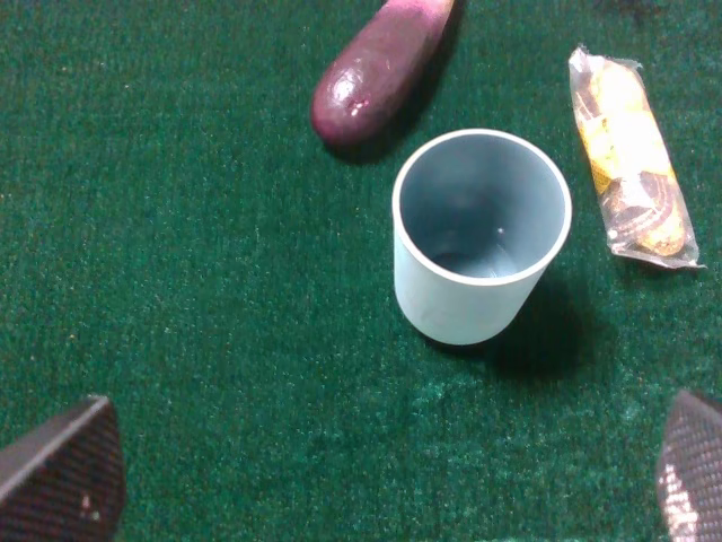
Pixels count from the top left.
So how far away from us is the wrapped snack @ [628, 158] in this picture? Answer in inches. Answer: about 14.5 inches
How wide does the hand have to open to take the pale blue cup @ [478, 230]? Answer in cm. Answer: about 7.0 centimeters
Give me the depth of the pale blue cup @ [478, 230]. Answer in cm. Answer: about 36.5 centimeters
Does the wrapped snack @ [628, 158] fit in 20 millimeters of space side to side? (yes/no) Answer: no
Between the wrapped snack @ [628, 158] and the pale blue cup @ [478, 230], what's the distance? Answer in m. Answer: about 0.089 meters
